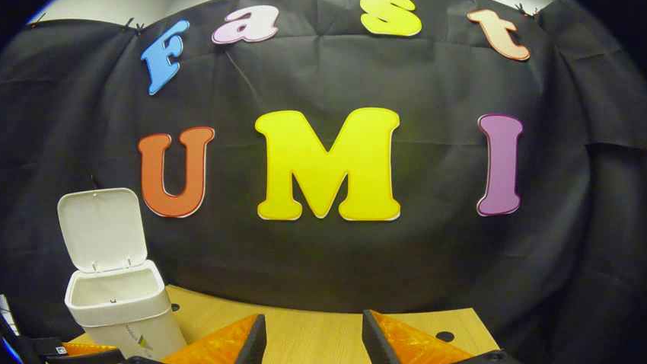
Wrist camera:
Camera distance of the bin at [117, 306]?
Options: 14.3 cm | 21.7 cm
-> 21.7 cm
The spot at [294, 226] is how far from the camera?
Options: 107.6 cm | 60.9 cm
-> 60.9 cm
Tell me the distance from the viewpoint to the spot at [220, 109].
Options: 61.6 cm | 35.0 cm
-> 61.6 cm
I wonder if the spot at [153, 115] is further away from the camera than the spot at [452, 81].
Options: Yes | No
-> Yes
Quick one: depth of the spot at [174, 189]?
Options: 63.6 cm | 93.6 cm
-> 63.6 cm
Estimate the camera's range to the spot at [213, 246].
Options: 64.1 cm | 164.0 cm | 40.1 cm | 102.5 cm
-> 64.1 cm
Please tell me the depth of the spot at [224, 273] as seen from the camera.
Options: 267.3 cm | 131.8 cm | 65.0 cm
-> 65.0 cm
